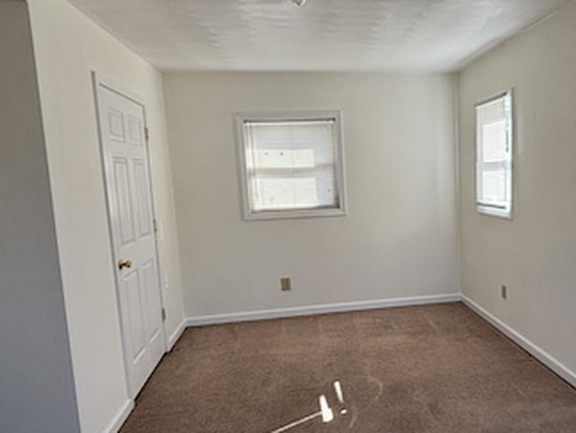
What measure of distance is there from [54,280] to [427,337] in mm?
2685

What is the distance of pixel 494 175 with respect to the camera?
3.63m

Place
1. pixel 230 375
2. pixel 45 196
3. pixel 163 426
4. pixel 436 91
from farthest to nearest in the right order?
pixel 436 91 > pixel 230 375 > pixel 163 426 > pixel 45 196

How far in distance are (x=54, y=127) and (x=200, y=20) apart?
41.4 inches

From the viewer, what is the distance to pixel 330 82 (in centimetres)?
432

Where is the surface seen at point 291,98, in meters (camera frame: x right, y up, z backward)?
(0.09, 1.09, -4.35)

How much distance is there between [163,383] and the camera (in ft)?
11.1

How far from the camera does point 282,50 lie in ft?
11.5

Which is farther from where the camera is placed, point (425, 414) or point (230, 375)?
point (230, 375)

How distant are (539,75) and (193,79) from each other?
2927 mm

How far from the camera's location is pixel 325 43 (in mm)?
3314

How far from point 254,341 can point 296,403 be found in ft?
3.94

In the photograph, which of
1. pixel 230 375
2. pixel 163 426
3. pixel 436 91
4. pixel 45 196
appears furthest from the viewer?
pixel 436 91

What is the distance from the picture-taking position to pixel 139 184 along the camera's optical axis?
3539 mm

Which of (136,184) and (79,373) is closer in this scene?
(79,373)

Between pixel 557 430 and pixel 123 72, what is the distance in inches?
138

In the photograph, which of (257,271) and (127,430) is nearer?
(127,430)

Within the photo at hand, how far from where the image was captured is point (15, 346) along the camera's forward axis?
2371 mm

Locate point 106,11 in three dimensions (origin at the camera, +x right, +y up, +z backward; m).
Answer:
(-0.94, 1.12, -2.77)

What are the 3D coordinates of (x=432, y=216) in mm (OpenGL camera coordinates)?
(1509, -4, -4463)

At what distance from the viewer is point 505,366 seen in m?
2.99

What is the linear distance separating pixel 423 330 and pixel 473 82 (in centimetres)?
228

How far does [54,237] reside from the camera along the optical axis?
2.32 meters
